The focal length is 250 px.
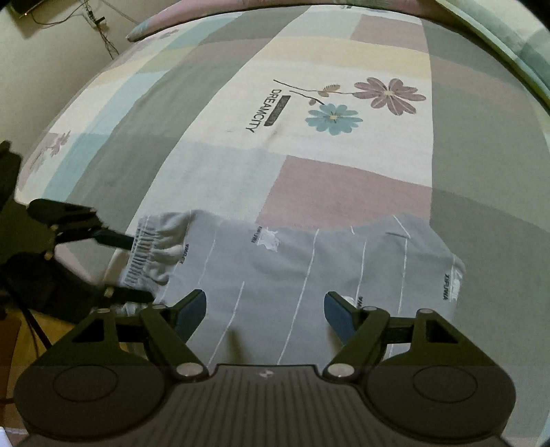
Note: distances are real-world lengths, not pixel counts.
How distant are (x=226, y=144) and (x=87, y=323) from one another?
0.986 feet

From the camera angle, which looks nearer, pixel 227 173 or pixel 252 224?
pixel 252 224

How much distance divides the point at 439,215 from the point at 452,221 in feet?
0.06

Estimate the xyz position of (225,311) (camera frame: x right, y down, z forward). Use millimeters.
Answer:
(-38, 70, 222)

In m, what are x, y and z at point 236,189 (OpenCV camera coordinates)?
(-0.035, -0.052, 0.291)

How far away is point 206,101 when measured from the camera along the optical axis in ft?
1.29

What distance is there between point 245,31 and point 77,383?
764 millimetres

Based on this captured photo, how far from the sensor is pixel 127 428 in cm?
3.3

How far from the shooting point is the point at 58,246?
0.34 meters

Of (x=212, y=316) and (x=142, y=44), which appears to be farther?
(x=142, y=44)

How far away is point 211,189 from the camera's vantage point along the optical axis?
299 mm

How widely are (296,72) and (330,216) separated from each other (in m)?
0.29

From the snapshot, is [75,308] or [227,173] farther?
[227,173]

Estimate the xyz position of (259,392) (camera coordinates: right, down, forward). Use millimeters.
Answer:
(-2, 35, 49)

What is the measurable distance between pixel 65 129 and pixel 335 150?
2.735ft

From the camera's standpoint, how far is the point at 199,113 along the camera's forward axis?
380 millimetres

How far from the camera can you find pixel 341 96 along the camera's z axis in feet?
1.07

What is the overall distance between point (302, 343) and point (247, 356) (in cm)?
4.9

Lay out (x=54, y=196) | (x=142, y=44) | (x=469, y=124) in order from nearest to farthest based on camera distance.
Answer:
(x=469, y=124), (x=54, y=196), (x=142, y=44)

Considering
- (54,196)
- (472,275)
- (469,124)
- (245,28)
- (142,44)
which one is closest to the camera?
(472,275)

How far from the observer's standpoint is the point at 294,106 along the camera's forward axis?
0.34m

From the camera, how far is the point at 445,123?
0.27 meters

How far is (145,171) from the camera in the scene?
1.144ft
